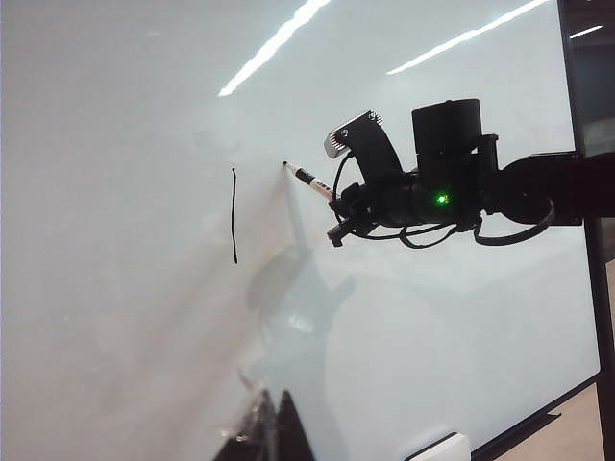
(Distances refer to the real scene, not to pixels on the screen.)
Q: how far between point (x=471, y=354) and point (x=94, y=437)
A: 0.606m
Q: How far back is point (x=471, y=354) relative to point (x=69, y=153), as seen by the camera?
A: 0.291m
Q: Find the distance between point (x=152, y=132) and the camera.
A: 0.536m
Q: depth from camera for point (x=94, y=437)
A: 0.519m
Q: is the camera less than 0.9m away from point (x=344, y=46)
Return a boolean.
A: true
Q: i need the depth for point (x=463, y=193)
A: 0.393m
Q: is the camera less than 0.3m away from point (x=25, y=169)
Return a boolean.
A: false
